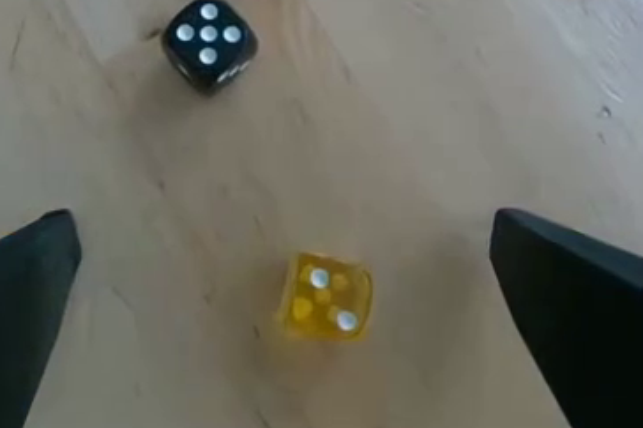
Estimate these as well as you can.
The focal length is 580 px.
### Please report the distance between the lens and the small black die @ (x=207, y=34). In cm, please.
10.5 centimeters

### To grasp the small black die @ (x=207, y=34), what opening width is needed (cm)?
1.6 centimeters

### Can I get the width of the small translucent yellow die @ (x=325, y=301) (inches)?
0.6 inches

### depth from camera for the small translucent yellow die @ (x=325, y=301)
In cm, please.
9.9 centimeters

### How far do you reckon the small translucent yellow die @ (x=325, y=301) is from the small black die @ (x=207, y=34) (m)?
0.052 meters

